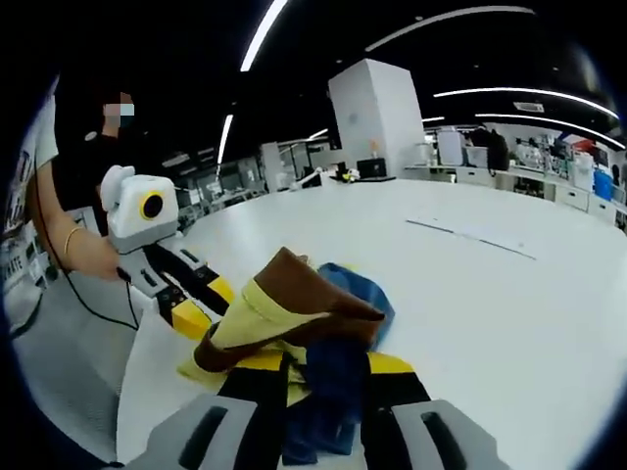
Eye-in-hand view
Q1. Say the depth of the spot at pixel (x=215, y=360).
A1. about 9.1cm

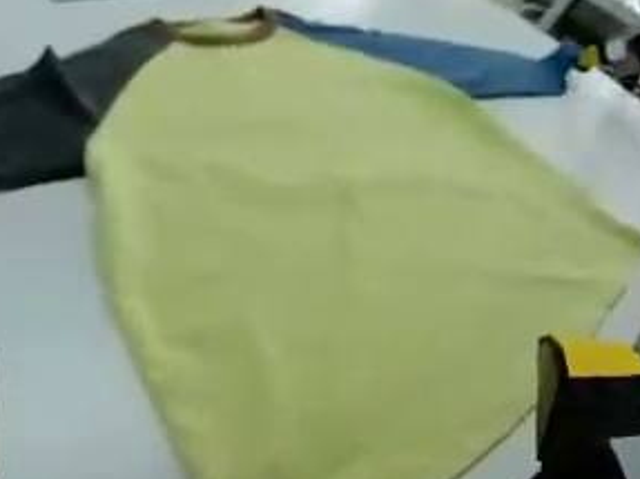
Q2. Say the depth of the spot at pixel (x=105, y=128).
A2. about 29.2cm

